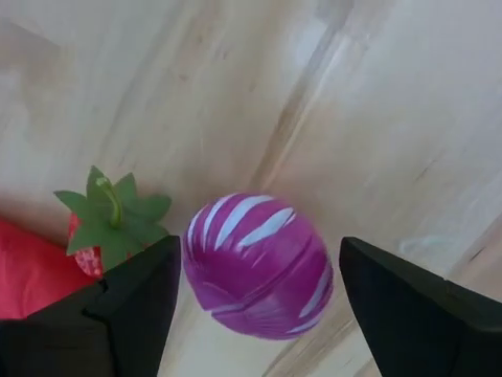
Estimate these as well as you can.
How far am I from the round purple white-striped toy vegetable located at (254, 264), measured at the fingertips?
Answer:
Around 0.006 metres, I'd say.
